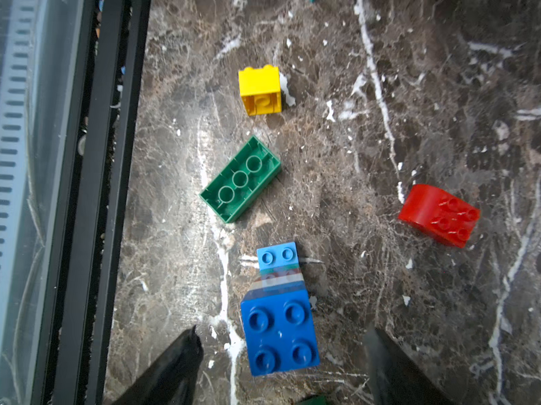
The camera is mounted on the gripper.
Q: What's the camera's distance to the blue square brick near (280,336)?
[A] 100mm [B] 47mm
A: [A] 100mm
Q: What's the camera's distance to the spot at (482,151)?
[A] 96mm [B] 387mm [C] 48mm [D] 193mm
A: [D] 193mm
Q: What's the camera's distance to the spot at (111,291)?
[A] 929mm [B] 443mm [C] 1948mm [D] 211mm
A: [D] 211mm
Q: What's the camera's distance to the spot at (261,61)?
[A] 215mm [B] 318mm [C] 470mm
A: [A] 215mm
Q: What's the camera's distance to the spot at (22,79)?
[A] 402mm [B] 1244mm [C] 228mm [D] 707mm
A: [C] 228mm
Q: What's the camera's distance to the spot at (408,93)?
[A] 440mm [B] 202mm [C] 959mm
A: [B] 202mm
